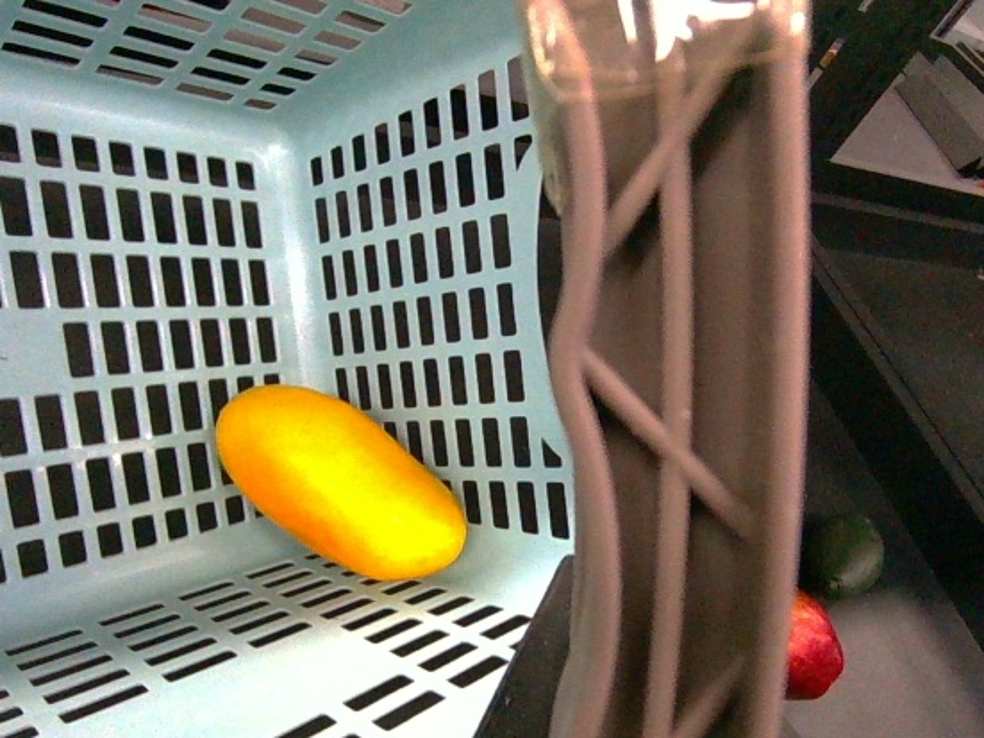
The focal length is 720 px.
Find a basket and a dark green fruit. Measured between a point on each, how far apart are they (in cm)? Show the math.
Basket: pixel (220, 197), depth ≈ 31.8 cm
Dark green fruit: pixel (843, 553), depth ≈ 64.1 cm
Offset across the image ≈ 47.3 cm
Depth offset = 64.1 − 31.8 = 32.3 cm
Distance = √(offset across the image² + depth offset²) = √(47.3² + 32.3²) = 57.3 cm
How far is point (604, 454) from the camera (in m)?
0.066
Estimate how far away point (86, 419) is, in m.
0.285
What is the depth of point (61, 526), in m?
0.280
